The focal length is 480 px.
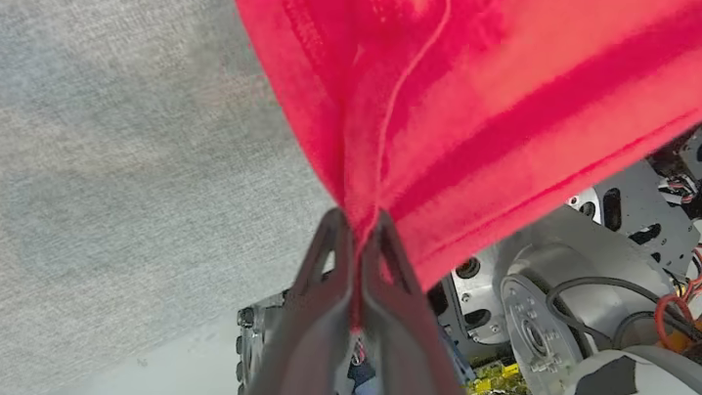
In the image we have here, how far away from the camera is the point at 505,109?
170 millimetres

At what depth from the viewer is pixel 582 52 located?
173mm

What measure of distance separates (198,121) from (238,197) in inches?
1.30

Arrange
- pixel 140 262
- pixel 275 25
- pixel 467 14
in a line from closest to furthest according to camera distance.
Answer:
pixel 275 25 < pixel 467 14 < pixel 140 262

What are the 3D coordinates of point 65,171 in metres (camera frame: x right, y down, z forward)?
(-0.092, -0.008, 0.151)

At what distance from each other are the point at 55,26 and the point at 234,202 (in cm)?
7.8

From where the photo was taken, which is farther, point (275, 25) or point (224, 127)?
point (224, 127)

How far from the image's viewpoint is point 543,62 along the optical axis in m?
0.171

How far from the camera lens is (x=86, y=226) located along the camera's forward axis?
163 millimetres

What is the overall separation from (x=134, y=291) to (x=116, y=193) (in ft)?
0.152

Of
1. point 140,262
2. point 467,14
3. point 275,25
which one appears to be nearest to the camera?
point 275,25

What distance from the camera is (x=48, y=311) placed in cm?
17.7

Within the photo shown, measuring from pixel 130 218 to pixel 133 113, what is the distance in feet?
0.129

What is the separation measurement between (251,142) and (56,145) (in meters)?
0.061

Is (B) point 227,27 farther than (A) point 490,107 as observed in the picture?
No

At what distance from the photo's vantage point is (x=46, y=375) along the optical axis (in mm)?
196

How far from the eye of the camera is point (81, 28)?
13.2cm

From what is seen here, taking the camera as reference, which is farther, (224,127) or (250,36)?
(224,127)

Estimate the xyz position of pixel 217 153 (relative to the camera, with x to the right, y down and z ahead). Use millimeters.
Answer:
(-46, -15, 163)

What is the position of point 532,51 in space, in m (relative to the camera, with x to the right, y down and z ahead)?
(0.064, -0.052, 0.169)

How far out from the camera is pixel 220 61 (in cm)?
14.8

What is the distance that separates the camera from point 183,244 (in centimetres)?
17.9

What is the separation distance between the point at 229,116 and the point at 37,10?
0.060 metres
